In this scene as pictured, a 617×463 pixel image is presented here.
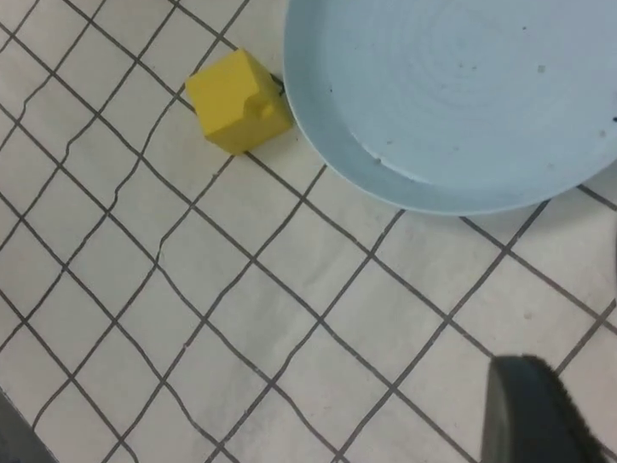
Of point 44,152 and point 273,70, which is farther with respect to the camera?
point 44,152

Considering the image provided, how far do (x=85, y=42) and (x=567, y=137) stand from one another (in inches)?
11.52

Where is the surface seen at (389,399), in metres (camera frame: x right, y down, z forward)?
(0.037, 0.076, 0.349)

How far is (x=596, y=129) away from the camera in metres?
0.333

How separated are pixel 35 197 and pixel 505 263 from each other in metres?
0.282

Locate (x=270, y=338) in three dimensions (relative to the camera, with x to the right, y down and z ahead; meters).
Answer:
(-0.019, 0.052, 0.379)

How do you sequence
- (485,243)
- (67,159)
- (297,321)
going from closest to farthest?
(485,243), (297,321), (67,159)

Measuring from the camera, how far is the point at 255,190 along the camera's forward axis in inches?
15.74

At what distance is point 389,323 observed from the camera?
1.167 feet

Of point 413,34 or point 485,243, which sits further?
point 413,34

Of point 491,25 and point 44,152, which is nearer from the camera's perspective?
point 491,25

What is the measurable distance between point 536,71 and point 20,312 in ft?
1.027

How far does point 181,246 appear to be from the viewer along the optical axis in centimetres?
41.2

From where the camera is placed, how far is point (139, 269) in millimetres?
421

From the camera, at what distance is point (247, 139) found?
39.5cm

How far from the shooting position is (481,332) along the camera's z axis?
33.8 cm

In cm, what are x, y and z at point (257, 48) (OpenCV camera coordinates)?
(-2.7, -9.9, 41.6)

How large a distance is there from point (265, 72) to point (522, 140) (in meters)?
0.136

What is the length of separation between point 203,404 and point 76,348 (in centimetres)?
8.9

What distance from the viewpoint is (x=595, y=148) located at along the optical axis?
33.1 centimetres

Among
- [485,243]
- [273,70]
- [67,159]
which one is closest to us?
[485,243]

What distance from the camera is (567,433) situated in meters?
0.086

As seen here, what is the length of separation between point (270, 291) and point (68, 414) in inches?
5.43
